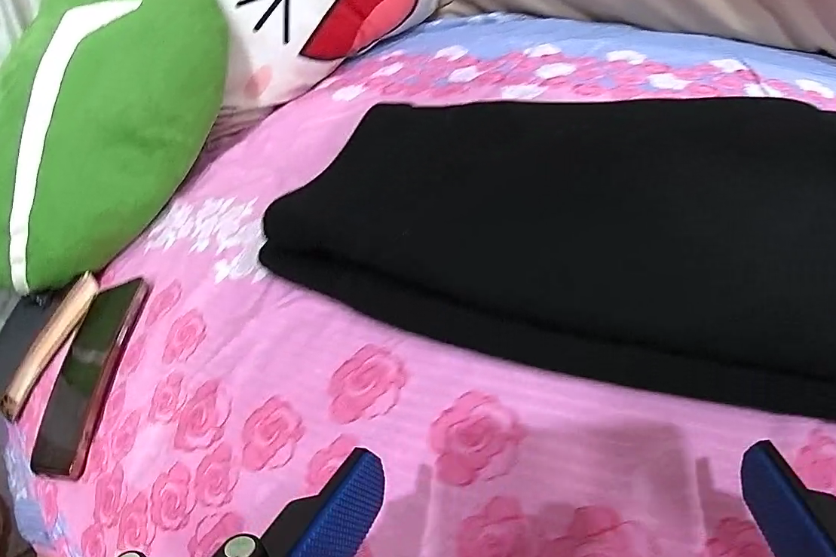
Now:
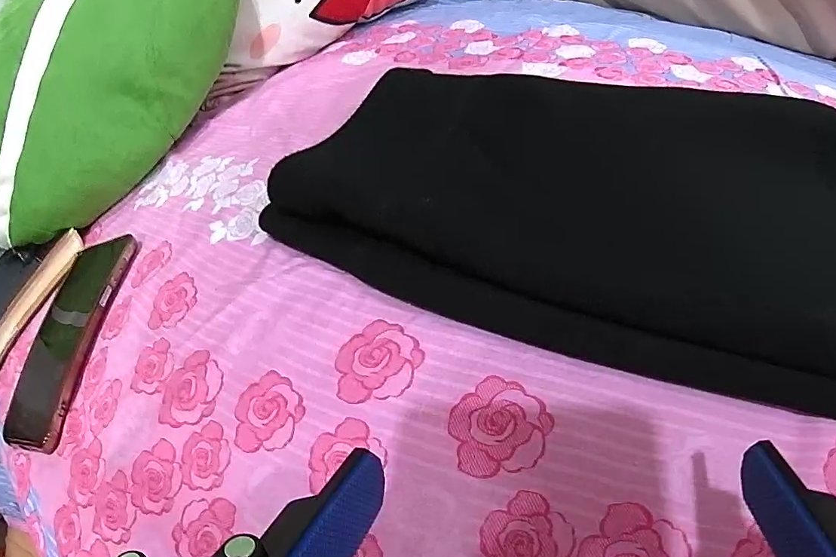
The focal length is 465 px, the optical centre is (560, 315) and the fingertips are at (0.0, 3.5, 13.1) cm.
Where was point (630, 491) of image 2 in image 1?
[599, 495]
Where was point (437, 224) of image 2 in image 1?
[415, 253]
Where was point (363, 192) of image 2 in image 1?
[347, 228]
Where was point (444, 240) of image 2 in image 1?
[422, 268]
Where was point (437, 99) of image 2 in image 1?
[418, 131]
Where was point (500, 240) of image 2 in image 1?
[474, 264]
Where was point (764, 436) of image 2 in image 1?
[755, 437]
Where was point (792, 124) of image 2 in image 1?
[771, 125]
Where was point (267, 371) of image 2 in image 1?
[270, 397]
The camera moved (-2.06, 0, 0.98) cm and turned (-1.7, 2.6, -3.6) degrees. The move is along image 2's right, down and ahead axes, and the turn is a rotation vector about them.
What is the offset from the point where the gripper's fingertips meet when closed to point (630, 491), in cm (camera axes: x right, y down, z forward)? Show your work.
Match in image 1: (599, 495)
Lens distortion: small
With the camera's turn undone = (599, 495) rotated by (1.7, -2.6, 3.6) degrees = (567, 480)
Parallax in x = 567 - 630 = -63 px
Pixels from centre = 567 - 560 = 7 px
Depth = (focal length * move right - pixels from centre * move ahead) / parallax = (465 * (-2.06) - 7 * 0.98) / (-63) = (-957.9 - 6.86) / (-63) = -964.76 / (-63) = 15.3 cm
Right of the camera: about 2.5 cm
Down from the camera: about 6.2 cm
From the fingertips = (right, down, depth) - fingertips = (2.5, 6.2, 15.3) - (0.0, 3.5, 13.1) = (2.5, 2.7, 2.2) cm
Between the fingers? no
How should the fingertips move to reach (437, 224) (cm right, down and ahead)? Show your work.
Match in image 1: (415, 253)
Lens distortion: small
With the camera's turn undone = (415, 253) rotated by (1.7, -2.6, 3.6) degrees = (395, 228)
Parallax in x = 395 - 437 = -42 px
Pixels from centre = 395 - 560 = -165 px
Depth = (focal length * move right - pixels from centre * move ahead) / parallax = (465 * (-2.06) - (-165) * 0.98) / (-42) = (-957.9 - (-161.7)) / (-42) = -796.2 / (-42) = 19.0 cm
Right of the camera: about -5.2 cm
Down from the camera: about -3.9 cm
From the fingertips = (right, down, depth) - fingertips = (-5.2, -3.9, 19.0) - (0.0, 3.5, 13.1) = (-5.2, -7.4, 5.9) cm
Between the fingers? no
